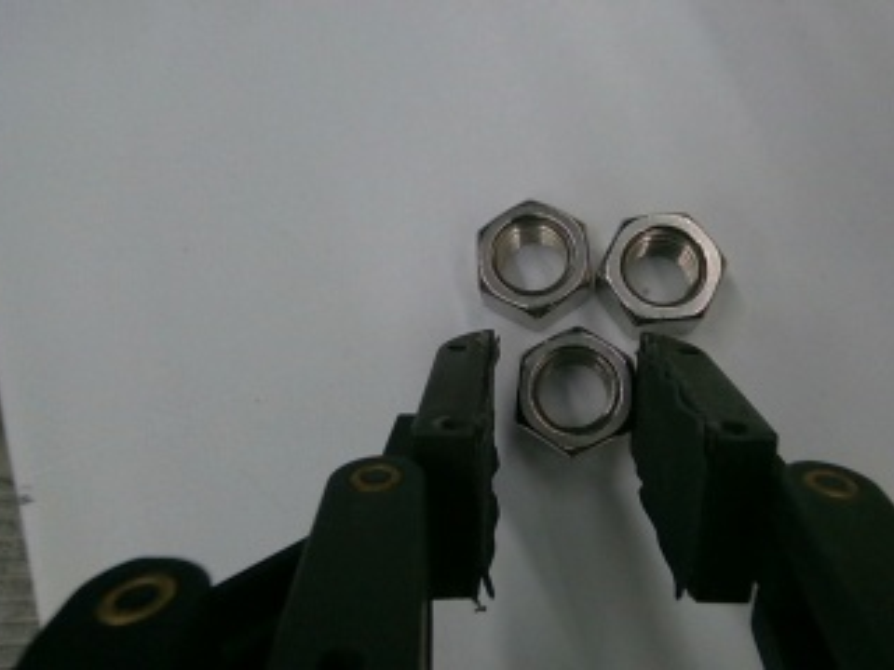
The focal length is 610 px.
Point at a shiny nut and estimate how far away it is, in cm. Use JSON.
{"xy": [655, 235], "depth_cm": 11.3}
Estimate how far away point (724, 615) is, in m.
0.106
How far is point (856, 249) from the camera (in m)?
0.119
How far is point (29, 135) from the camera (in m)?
0.138
